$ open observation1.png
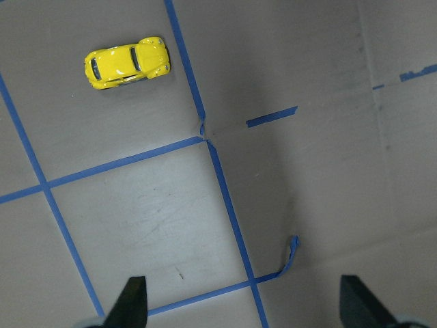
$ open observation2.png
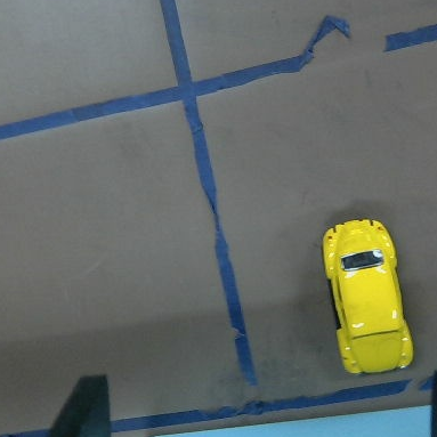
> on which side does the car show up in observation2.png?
Right
